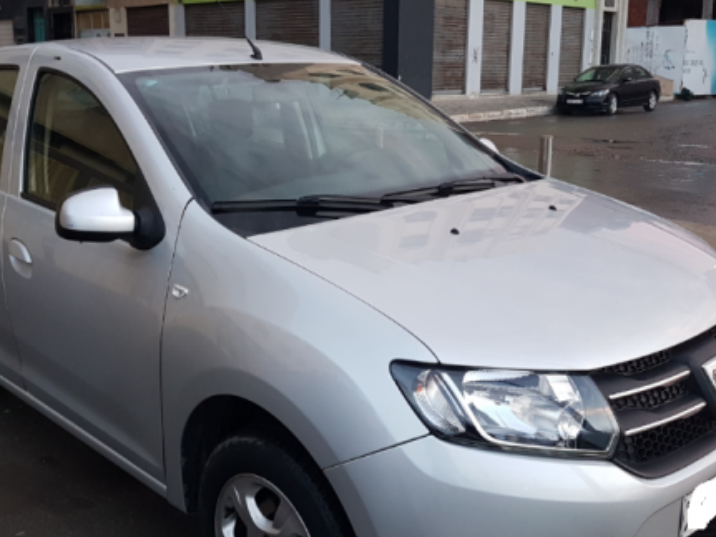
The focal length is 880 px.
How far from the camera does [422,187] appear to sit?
321cm

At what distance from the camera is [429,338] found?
2.11 m

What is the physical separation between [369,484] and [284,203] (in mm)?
1053

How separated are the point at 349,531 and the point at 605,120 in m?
23.5

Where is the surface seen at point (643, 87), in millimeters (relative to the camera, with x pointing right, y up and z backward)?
(8839, 5618, -27710)

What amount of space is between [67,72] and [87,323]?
987 millimetres

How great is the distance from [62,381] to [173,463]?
673mm

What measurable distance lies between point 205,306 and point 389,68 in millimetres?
21503

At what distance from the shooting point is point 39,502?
3.37 meters

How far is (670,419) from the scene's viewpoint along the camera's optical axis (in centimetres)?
223

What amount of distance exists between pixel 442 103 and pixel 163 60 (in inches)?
866

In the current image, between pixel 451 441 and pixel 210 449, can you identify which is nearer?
pixel 451 441

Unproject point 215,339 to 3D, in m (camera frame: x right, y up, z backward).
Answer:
(-0.39, -0.19, -2.39)

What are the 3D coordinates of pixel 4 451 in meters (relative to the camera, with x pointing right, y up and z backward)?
(-1.54, -0.80, -3.79)

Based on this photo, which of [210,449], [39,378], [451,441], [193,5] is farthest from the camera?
[193,5]

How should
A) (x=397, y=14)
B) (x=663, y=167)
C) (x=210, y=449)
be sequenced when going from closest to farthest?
(x=210, y=449), (x=663, y=167), (x=397, y=14)

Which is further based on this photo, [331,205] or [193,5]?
[193,5]

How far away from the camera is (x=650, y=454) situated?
2201 mm

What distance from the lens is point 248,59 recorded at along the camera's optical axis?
138 inches

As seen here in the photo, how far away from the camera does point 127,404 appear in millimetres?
2803

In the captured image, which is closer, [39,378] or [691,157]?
[39,378]

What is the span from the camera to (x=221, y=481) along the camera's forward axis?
8.19 ft

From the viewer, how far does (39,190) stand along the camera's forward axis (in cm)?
322
